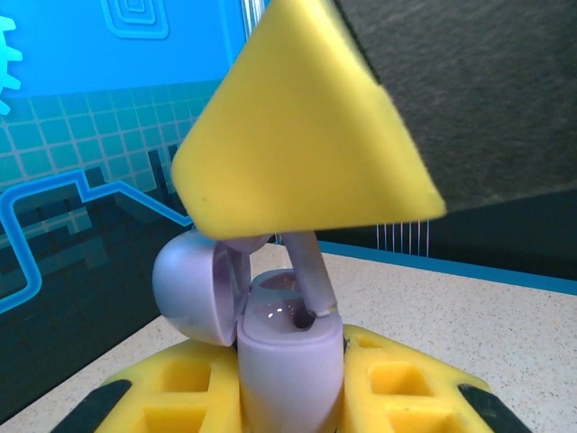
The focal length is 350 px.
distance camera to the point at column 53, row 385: 516 millimetres
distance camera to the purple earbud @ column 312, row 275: 66 millimetres
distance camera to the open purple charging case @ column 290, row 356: 57 millimetres
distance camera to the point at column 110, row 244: 572 millimetres
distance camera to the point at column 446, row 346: 491 millimetres
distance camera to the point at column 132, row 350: 570 millimetres
